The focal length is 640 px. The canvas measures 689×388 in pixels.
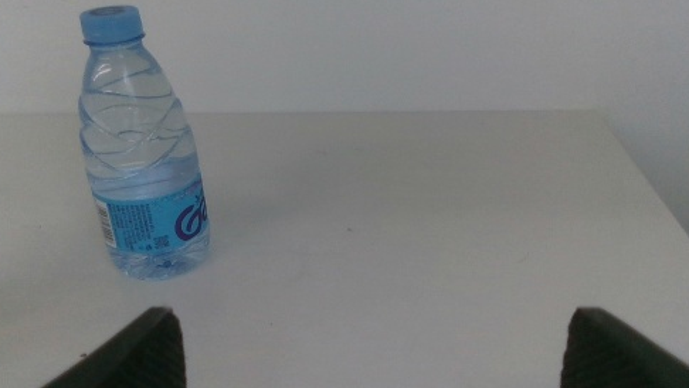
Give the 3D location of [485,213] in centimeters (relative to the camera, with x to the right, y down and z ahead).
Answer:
(10.3, 1.4, 47.1)

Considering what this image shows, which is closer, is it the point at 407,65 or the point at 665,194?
the point at 407,65

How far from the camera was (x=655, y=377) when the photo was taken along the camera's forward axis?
3.52 inches

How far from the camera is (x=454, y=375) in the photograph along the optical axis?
32.9cm

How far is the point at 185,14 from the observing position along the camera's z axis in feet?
2.006

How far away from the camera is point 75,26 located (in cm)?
62.3

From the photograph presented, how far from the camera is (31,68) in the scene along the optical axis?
64.8cm

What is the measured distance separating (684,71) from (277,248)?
1.435 feet

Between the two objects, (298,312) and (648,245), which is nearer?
(298,312)

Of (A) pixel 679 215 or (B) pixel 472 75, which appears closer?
(B) pixel 472 75

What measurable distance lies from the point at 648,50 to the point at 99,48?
1.629 feet

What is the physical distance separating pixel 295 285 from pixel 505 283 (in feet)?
0.423

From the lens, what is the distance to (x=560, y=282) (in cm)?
39.5

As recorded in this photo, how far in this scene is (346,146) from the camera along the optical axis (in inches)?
22.77

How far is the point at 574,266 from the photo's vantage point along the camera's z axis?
16.05 inches

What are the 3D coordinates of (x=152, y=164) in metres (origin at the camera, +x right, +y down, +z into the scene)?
(-0.111, -0.017, 0.370)

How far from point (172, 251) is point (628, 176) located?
356 millimetres

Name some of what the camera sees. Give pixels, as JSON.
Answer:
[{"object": "water bottle", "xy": [143, 149]}]
